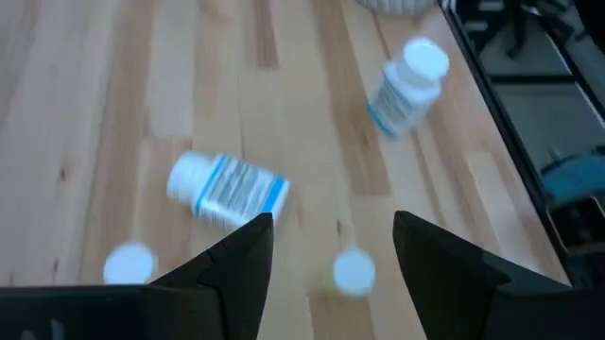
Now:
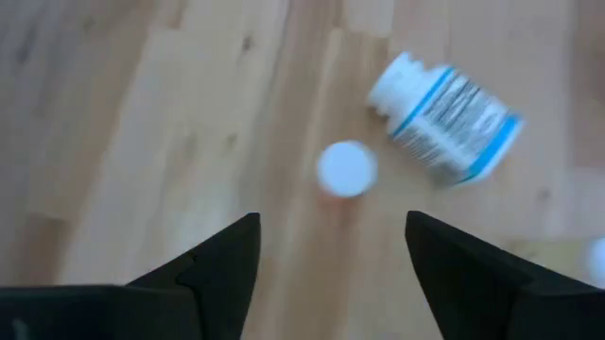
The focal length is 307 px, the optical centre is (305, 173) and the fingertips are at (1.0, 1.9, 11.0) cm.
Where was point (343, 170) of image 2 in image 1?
[125, 269]
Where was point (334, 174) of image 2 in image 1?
[116, 273]
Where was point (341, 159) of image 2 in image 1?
[125, 261]
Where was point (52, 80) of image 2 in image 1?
out of view
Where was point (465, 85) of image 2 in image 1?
[237, 167]
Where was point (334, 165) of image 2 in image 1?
[118, 268]
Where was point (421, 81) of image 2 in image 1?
[203, 172]
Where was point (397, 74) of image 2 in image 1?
[182, 171]
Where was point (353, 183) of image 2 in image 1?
[137, 278]
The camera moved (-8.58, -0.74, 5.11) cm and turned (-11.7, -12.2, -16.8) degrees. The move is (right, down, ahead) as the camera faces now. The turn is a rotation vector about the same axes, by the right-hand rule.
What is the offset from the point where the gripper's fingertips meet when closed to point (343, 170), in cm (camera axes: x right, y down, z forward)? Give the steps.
Same point in image 1: (125, 269)
Lens distortion: small
Without the rotation = (125, 269) rotated by (11.7, 12.2, 16.8) degrees = (198, 158)
Parallax in x = 198 - 343 = -145 px
Pixels from centre = 198 - 305 = -107 px
Depth = (focal length · move right - pixels from centre · move ahead) / parallax = (307 · (-8.58) - (-107) · 5.11) / (-145) = (-2634.06 - (-546.77)) / (-145) = -2087.29 / (-145) = 14.4 cm
Right of the camera = (x - centre x) · depth / focal length = (343 - 305) · 14.4 / 307 = 1.8 cm
Down from the camera = (y - centre y) · depth / focal length = (170 - 173) · 14.4 / 307 = -0.1 cm
Offset = (right, down, depth) - fingertips = (1.8, -0.1, 14.4) - (1.0, 1.9, 11.0) = (0.8, -2.0, 3.4) cm
Between the fingers? no
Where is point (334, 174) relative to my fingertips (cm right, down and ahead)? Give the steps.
Same point in image 1: (116, 273)
Lens distortion: small
Without the rotation = (116, 273) rotated by (11.7, 12.2, 16.8) degrees = (191, 159)
Parallax in x = 191 - 334 = -143 px
Pixels from centre = 191 - 305 = -114 px
Depth = (focal length · move right - pixels from centre · move ahead) / parallax = (307 · (-8.58) - (-114) · 5.11) / (-143) = (-2634.06 - (-582.54)) / (-143) = -2051.52 / (-143) = 14.3 cm
Right of the camera = (x - centre x) · depth / focal length = (334 - 305) · 14.3 / 307 = 1.4 cm
Down from the camera = (y - centre y) · depth / focal length = (174 - 173) · 14.3 / 307 = 0.0 cm
Offset = (right, down, depth) - fingertips = (1.4, 0.0, 14.3) - (1.0, 1.9, 11.0) = (0.4, -1.9, 3.3) cm
Between the fingers? no
